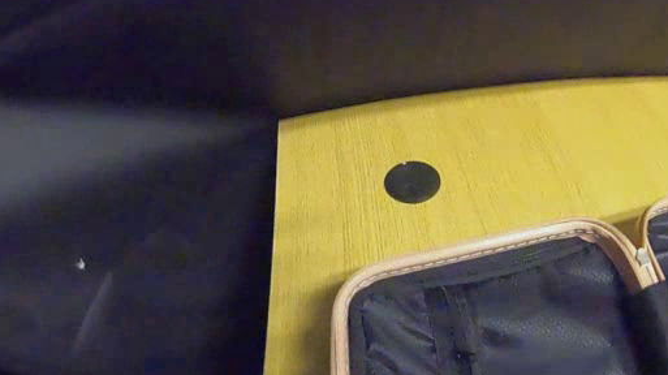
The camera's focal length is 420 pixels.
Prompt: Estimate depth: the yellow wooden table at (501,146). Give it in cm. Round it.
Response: 41 centimeters.

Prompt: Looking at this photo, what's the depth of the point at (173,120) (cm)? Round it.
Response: 38 centimeters.

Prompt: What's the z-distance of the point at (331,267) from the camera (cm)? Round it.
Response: 35 centimeters.

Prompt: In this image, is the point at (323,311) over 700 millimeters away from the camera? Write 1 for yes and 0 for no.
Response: 0

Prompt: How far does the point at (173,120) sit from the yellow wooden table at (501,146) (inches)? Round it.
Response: 13 inches.

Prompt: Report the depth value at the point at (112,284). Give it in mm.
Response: 421 millimeters.

